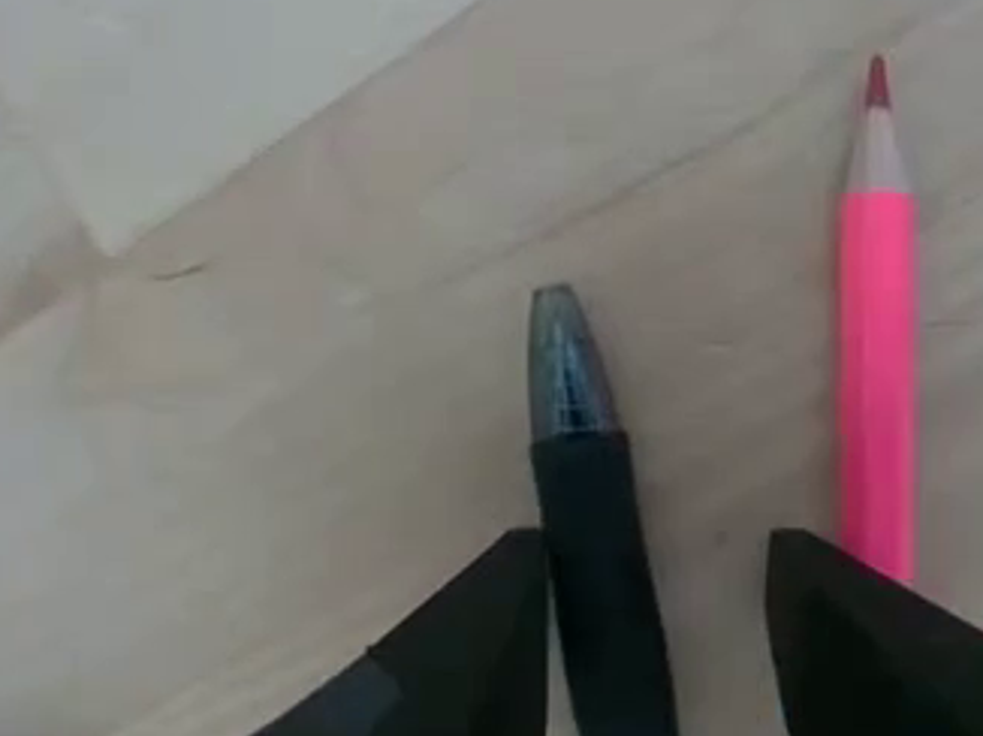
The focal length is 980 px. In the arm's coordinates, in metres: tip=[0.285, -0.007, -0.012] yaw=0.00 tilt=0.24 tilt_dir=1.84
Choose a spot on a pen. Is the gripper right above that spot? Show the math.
Pen: pixel (604, 580)
Spot straight below the gripper: (662, 577)
Error right in the image ≈ -0.006 m
Error up in the image ≈ 0.002 m
Image right, in the arm's axes = (cos(yaw), sin(yaw)) = (cos(0.00), sin(0.00)) = (1.000, 0.000)
Image up, in the arm's axes = (-sin(yaw), cos(yaw)) = (0.000, 1.000)
Move = error right × image right + error up × image up = -0.006 × (1.000, 0.000) + 0.002 × (0.000, 1.000) = (-0.006, 0.002) m
New position = tip + move = (0.285, -0.007) + (-0.006, 0.002) = (0.279, -0.005) m
Distance to move = √((-0.006)² + 0.002²) = 0.006 m
Lined up (within 0.02 m)? 0.006 < 0.02, so yes
